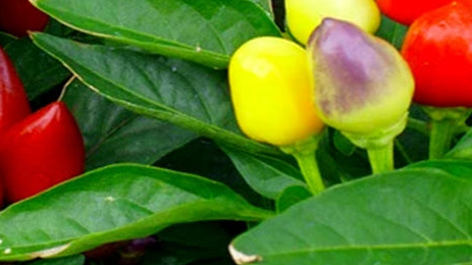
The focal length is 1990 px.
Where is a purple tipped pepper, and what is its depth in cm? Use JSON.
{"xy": [360, 88], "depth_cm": 40.9}
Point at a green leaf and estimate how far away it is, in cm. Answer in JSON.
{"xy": [95, 213], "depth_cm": 43.3}
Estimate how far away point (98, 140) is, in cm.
49.7
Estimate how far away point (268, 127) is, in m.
0.433
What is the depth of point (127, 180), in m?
0.439
